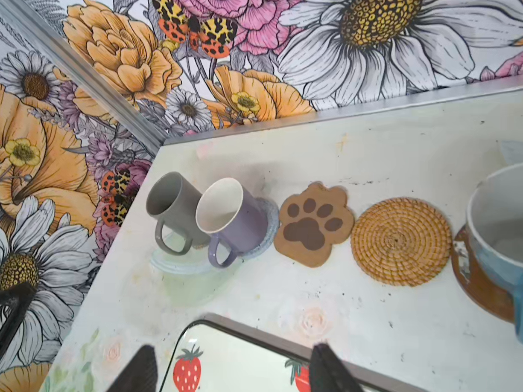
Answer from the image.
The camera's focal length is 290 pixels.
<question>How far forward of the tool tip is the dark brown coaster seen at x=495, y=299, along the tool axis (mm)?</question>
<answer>136 mm</answer>
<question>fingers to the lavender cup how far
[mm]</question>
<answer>305 mm</answer>
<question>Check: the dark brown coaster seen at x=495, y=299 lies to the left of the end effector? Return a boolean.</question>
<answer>false</answer>
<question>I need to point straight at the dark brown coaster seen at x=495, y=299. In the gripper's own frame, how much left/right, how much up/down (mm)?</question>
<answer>251 mm right and 115 mm down</answer>
